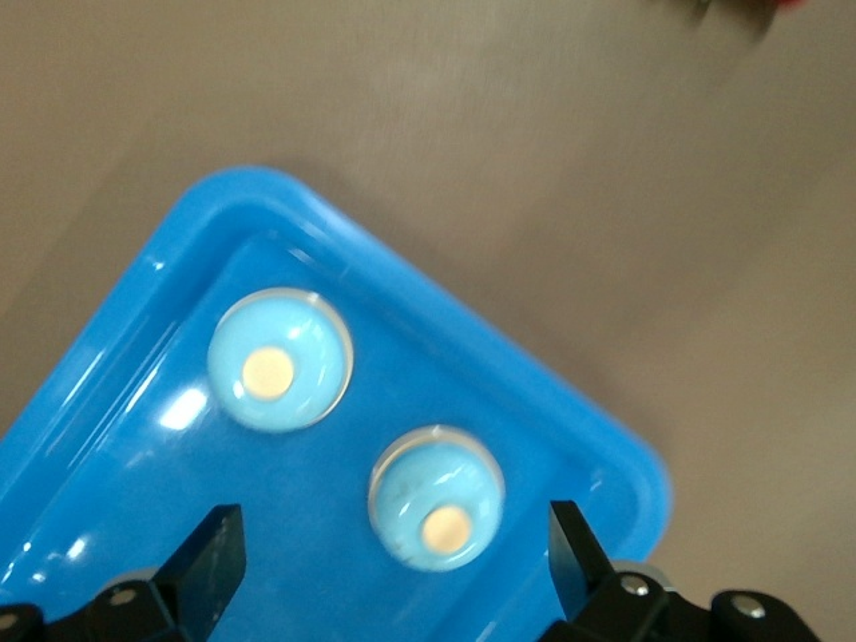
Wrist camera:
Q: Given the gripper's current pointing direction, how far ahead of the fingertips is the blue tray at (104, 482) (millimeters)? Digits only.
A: 77
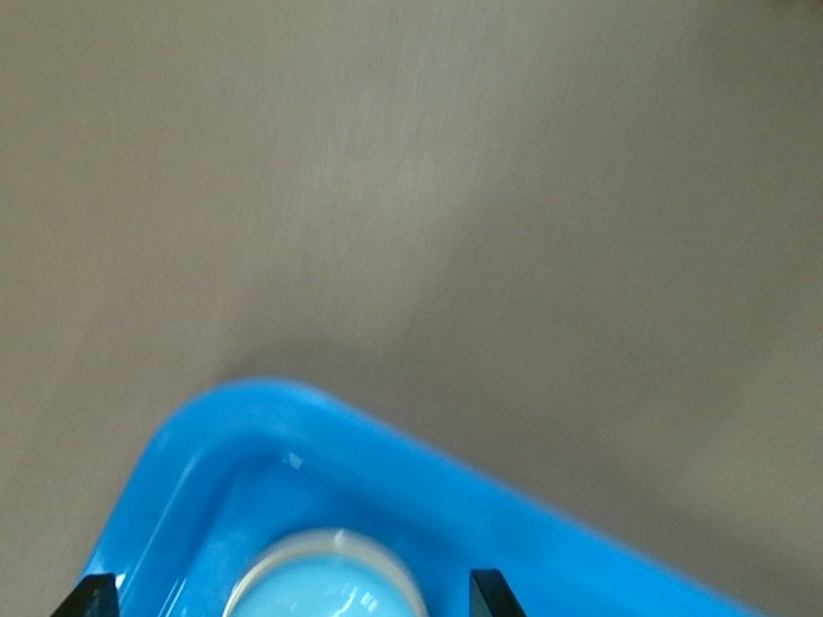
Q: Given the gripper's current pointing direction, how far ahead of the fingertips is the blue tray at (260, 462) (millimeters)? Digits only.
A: 21
